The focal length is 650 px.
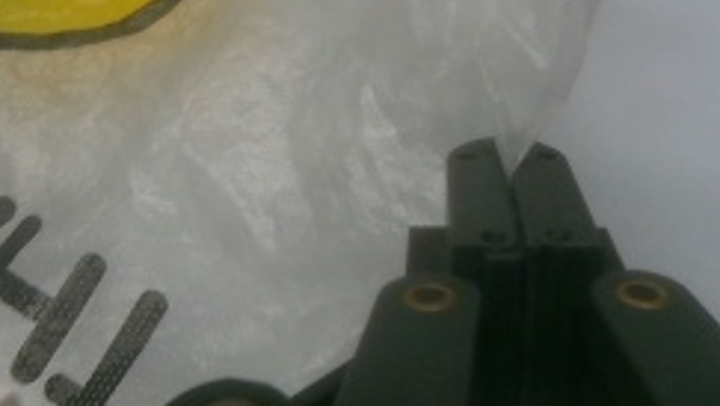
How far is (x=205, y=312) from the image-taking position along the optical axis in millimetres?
142

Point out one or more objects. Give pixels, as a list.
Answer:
- bag (265, 90)

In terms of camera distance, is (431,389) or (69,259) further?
(69,259)

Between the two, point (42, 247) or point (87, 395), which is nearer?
point (87, 395)

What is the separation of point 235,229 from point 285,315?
0.081ft

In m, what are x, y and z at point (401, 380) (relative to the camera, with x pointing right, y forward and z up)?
(0.004, 0.059, -0.016)

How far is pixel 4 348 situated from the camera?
14.3cm

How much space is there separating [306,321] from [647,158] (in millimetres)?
93

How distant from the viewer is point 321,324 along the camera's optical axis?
0.14 metres

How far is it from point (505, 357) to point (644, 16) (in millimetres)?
136

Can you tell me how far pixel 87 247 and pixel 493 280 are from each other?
0.360ft

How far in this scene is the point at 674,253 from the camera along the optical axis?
0.15 m

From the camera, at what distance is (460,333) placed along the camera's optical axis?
0.06 meters

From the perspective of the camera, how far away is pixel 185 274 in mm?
148

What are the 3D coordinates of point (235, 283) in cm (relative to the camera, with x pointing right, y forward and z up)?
(-2.6, 14.5, -1.7)

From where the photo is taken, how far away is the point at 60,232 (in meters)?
0.16

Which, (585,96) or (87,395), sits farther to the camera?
(585,96)

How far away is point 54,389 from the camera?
0.447 feet
